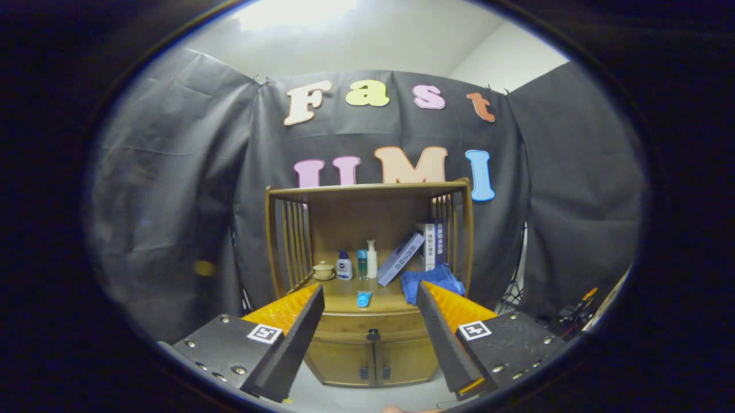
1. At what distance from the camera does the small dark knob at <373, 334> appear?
0.42 meters
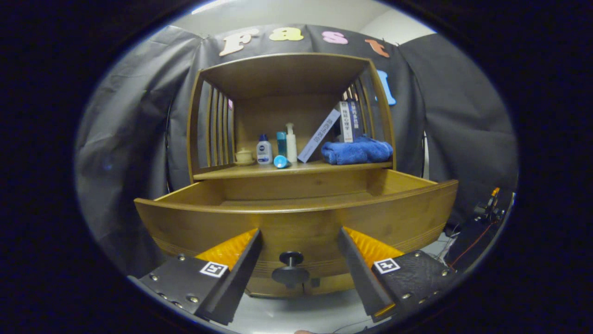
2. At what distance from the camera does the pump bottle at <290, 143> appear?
0.62 meters
